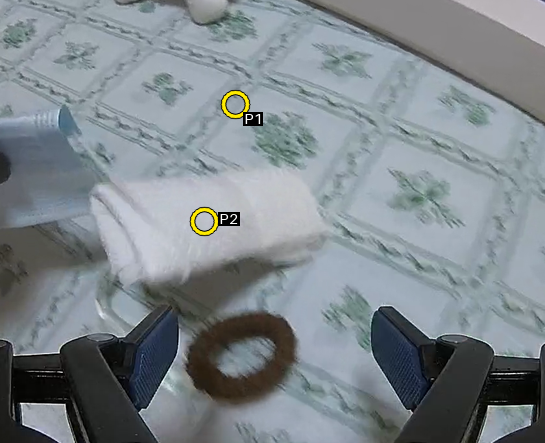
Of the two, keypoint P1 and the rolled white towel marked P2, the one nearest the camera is the rolled white towel marked P2.
